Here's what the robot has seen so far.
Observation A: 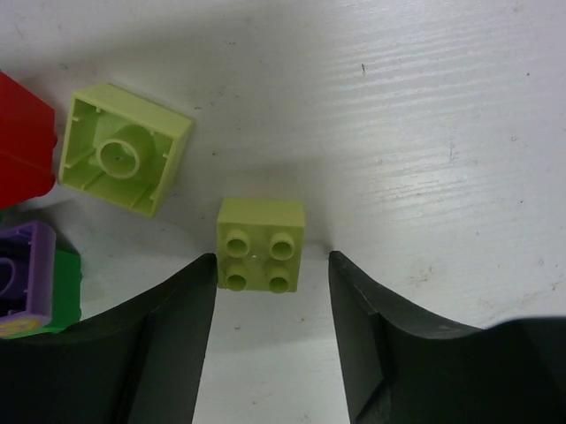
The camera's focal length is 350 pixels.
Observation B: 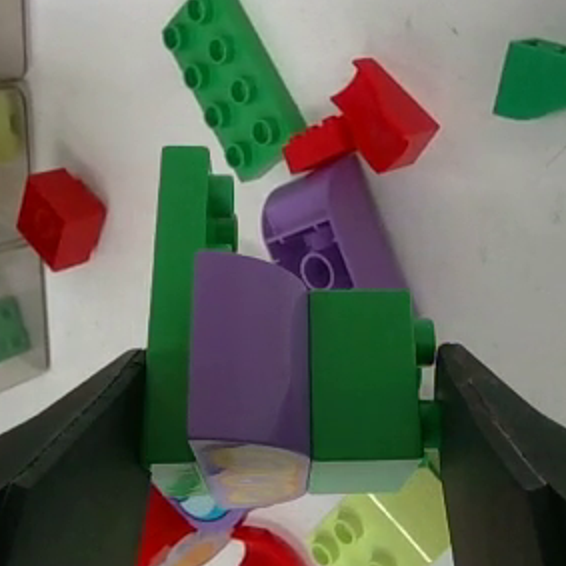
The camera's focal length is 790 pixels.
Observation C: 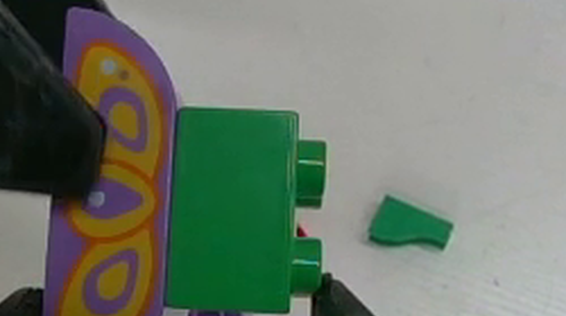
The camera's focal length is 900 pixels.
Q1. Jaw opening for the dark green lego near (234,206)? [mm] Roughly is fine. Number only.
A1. 19

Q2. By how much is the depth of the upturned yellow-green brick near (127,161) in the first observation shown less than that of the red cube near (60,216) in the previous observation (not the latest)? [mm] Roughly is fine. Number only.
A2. 215

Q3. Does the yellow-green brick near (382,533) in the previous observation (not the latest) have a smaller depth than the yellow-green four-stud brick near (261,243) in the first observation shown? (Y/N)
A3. N.

